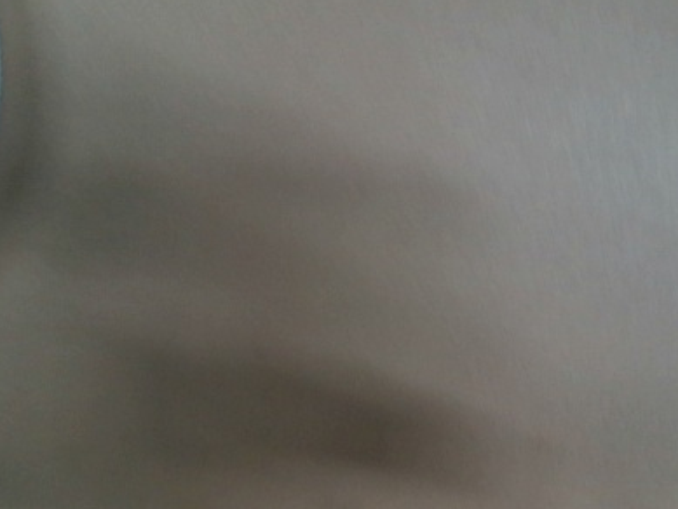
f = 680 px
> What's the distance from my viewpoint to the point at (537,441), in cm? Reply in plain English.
20.0 centimetres.
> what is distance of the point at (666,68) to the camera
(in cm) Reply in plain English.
The camera is 18.0 centimetres from the point at (666,68).
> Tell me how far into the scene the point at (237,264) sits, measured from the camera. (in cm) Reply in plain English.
Depth: 20.0 centimetres.
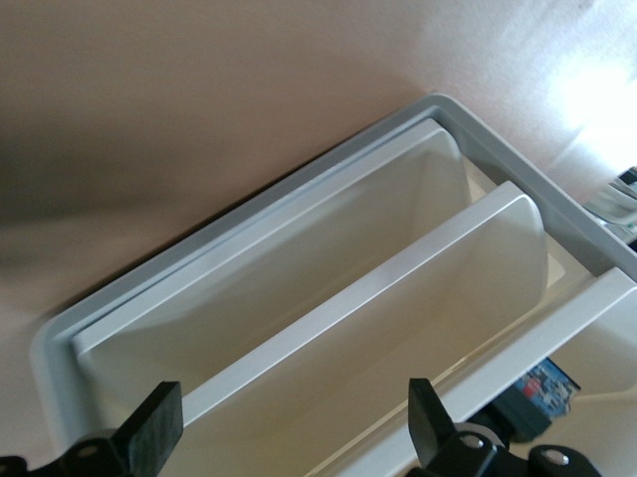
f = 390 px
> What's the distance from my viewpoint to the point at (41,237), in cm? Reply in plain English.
16.9 centimetres.
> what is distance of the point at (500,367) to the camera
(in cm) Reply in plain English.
The camera is 17.4 centimetres from the point at (500,367).
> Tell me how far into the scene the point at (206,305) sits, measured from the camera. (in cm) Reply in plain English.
Depth: 23.9 centimetres.
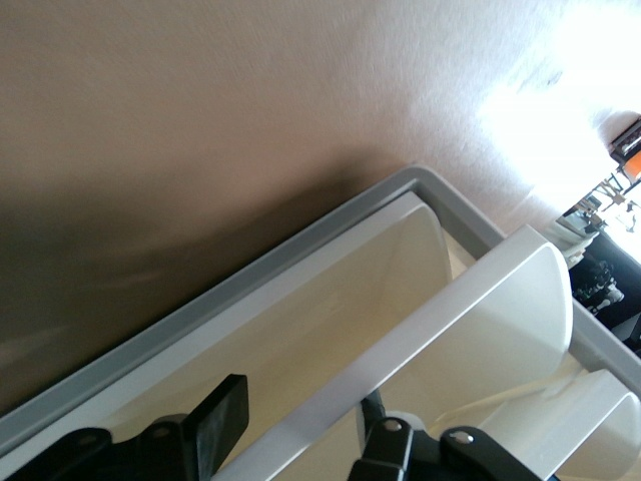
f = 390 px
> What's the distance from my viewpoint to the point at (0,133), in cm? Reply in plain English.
8.8 centimetres.
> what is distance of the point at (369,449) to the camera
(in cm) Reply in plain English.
The camera is 10.0 centimetres from the point at (369,449).
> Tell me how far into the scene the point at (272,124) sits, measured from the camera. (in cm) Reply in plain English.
Depth: 13.9 centimetres.
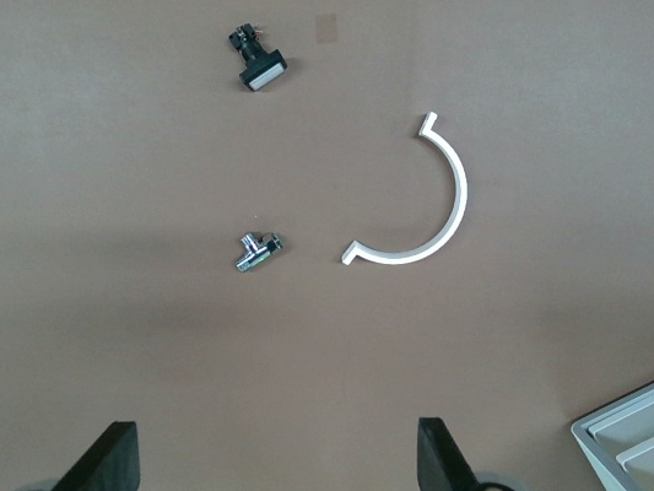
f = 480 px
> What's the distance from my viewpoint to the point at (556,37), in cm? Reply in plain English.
52.0 centimetres.
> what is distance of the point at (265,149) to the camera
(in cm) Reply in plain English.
The camera is 54.8 centimetres from the point at (265,149).
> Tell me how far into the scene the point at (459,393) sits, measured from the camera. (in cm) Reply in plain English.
Depth: 60.4 centimetres.
